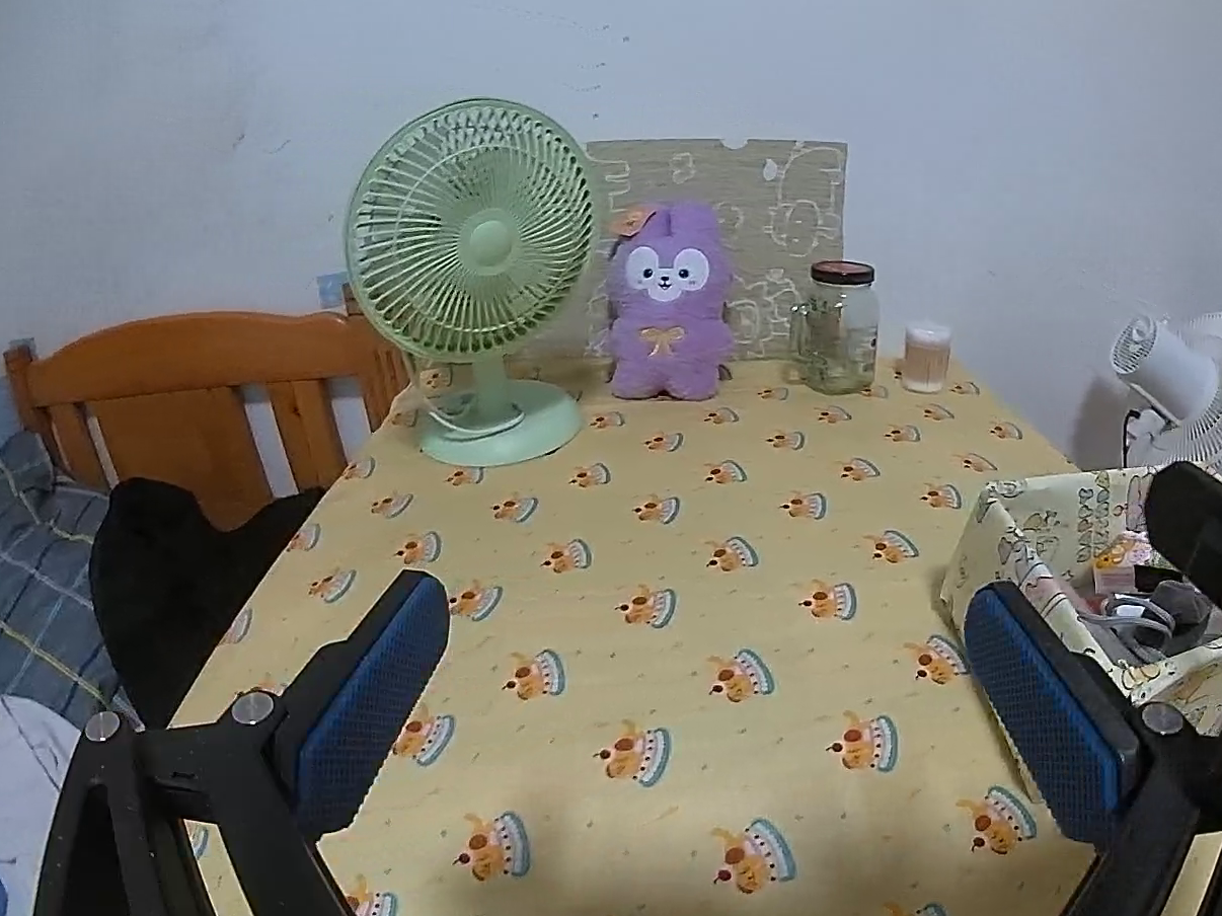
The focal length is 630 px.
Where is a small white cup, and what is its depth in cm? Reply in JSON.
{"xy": [924, 369], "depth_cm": 70.0}
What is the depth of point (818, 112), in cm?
69.1
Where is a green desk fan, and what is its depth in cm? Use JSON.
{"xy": [473, 222], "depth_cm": 43.5}
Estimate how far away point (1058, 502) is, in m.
0.324
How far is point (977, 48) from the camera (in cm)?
66.2
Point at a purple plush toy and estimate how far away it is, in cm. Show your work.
Location: (671, 273)
Edges: (670, 203), (670, 394)
Apparent size = 394 − 203 = 191 px
True size ≈ 22.3 cm
Depth = focal length × true size ÷ apparent size = 630 × 22.3 ÷ 191 = 73.6 cm
